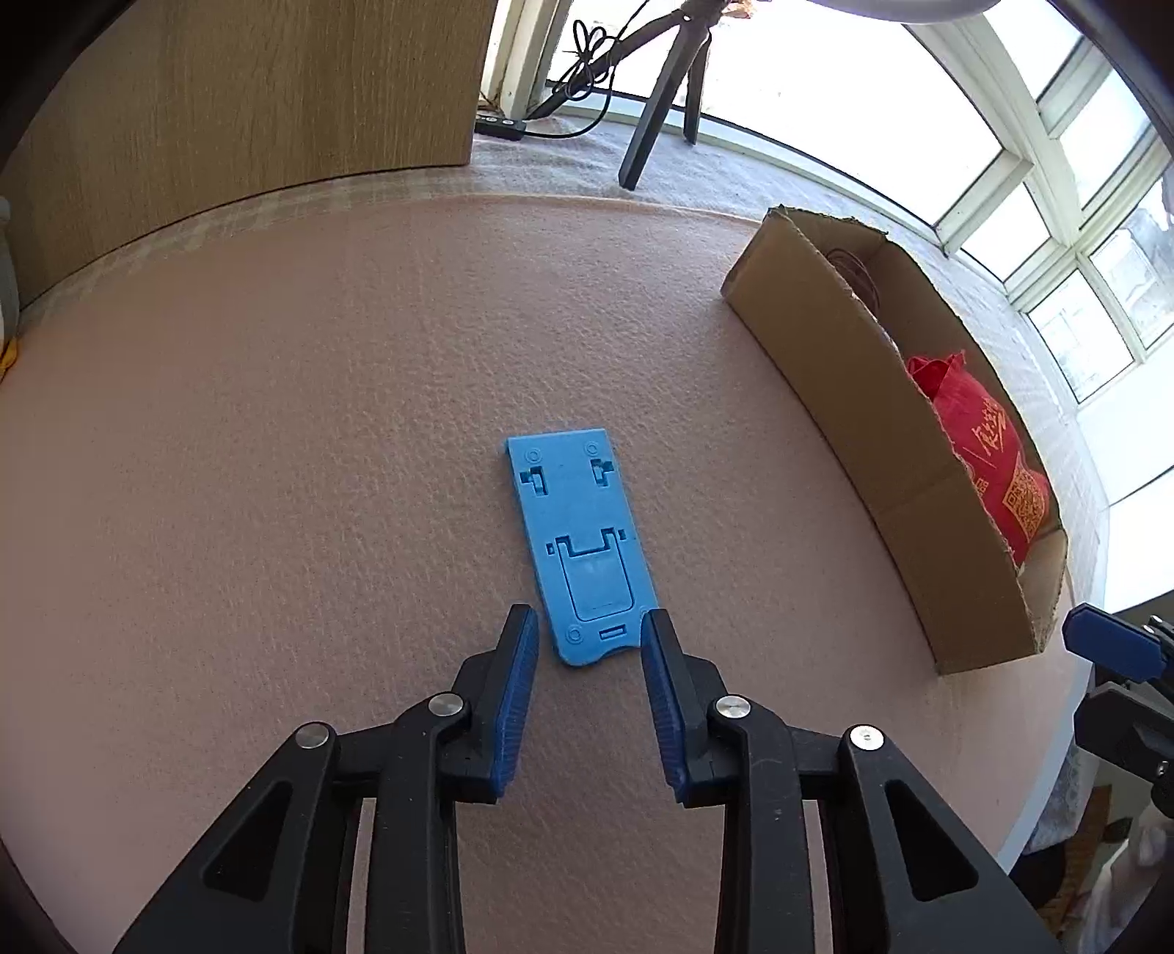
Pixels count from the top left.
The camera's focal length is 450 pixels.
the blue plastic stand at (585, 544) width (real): 1.4 in.
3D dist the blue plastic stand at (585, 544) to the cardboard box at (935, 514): 6.2 in.
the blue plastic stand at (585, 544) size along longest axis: 2.9 in.
